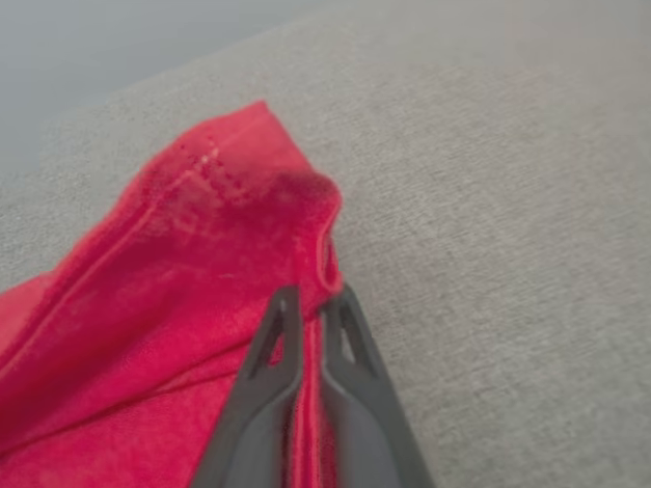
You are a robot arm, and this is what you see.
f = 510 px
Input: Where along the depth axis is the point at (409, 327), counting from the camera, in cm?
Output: Approximately 13.8 cm.
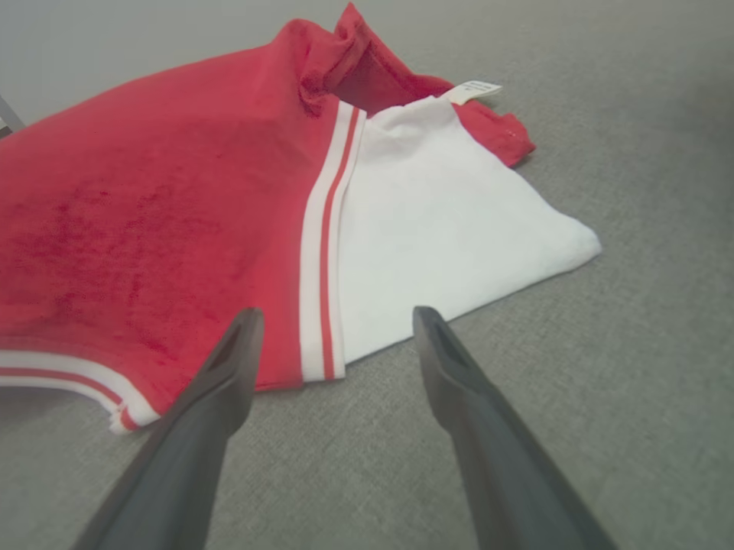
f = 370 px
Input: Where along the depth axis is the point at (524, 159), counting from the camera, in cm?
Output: Approximately 20.4 cm.
